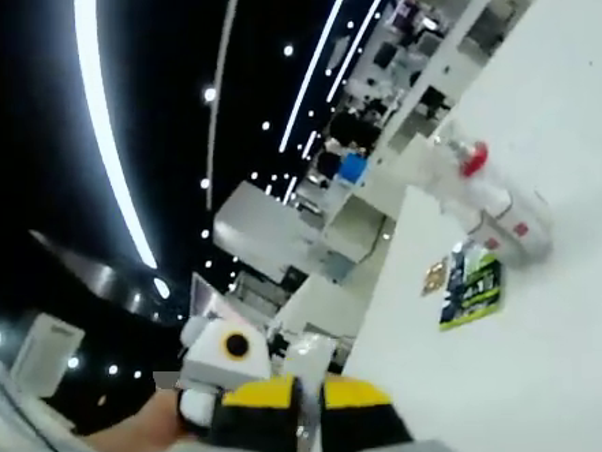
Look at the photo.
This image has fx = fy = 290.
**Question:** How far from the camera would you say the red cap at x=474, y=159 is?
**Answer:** around 0.8 ft

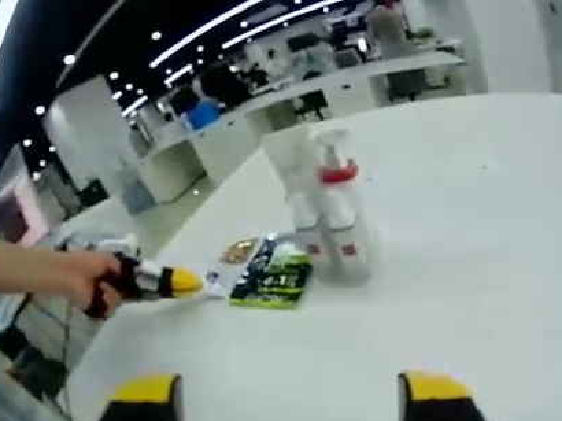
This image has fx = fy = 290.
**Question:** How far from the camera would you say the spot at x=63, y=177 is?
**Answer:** around 13.9 ft

